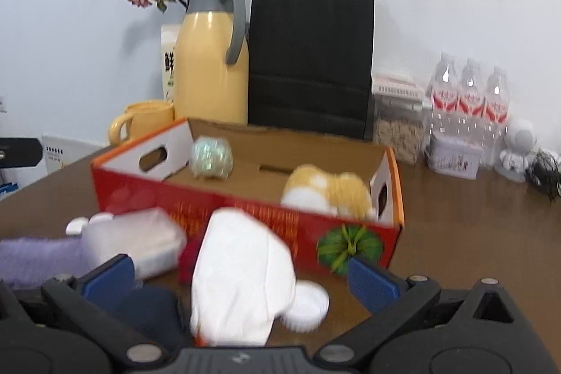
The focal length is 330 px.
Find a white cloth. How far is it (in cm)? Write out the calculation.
Location: (244, 272)
Endpoints: (193, 276), (295, 278)
Size in the image = √((295 − 193)² + (278 − 276)²) = 102 px
Real size ≈ 8.0 cm
Distance from the camera = focal length × real size / size in the image = 330 × 8.0 / 102 = 25.9 cm
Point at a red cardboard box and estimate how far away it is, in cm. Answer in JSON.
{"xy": [266, 155], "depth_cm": 51.3}
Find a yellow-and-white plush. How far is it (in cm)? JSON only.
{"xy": [342, 195], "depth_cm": 34.8}
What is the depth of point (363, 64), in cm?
55.3
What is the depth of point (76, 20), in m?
0.927
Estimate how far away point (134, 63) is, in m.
0.900
